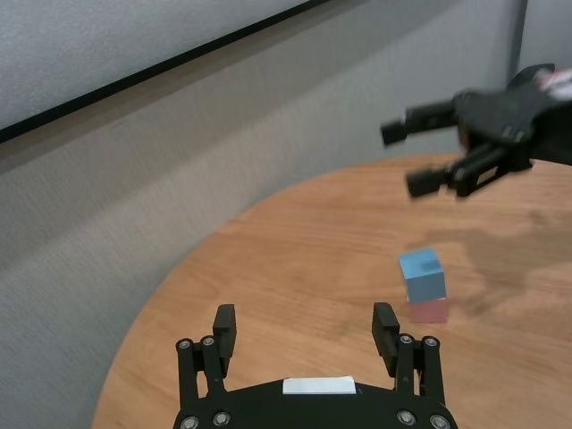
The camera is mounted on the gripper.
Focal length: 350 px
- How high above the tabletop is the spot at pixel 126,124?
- Approximately 20.1 centimetres
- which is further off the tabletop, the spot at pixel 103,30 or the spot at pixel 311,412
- The spot at pixel 103,30
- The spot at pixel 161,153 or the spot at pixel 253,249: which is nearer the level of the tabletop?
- The spot at pixel 253,249
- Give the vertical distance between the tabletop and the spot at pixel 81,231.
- Approximately 11.3 centimetres
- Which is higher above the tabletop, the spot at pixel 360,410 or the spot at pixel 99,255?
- The spot at pixel 360,410
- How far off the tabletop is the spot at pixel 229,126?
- Approximately 13.3 centimetres
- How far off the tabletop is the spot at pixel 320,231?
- Approximately 0.0 centimetres
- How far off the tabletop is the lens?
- Approximately 27.3 centimetres
